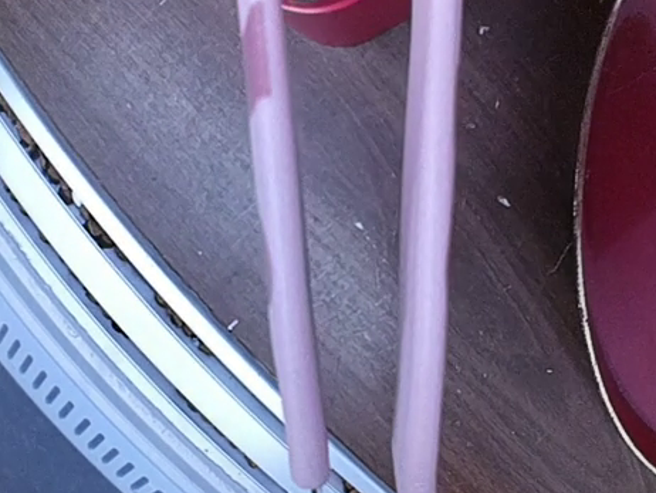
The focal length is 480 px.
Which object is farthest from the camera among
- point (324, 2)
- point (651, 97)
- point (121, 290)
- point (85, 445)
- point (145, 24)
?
point (85, 445)

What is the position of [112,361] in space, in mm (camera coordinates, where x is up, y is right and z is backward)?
(-54, -105, -214)

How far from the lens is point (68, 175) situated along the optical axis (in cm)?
19.5

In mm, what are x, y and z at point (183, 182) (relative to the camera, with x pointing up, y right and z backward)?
(26, -58, -188)

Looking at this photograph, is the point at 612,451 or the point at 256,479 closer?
the point at 612,451

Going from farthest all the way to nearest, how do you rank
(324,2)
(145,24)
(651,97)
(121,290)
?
(121,290)
(145,24)
(651,97)
(324,2)

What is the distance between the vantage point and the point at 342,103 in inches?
6.73

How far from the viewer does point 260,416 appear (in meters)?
0.21

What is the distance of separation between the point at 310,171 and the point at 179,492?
18.1cm

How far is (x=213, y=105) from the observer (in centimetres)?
17.9

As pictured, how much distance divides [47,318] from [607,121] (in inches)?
10.35

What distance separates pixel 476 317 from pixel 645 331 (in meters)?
0.07

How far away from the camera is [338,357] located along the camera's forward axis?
0.20 meters

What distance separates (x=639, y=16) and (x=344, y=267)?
0.15 m

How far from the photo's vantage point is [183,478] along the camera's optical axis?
0.22 m

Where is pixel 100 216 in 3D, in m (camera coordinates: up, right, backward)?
(0.014, -0.101, -0.198)

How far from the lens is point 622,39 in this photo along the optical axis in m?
0.14

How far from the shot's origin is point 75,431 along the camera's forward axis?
0.23 metres

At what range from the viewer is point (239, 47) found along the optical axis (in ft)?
0.56

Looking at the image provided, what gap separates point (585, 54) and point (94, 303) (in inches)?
9.25

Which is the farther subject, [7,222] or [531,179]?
[7,222]

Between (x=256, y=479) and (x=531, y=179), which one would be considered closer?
(x=531, y=179)

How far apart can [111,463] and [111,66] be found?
203mm
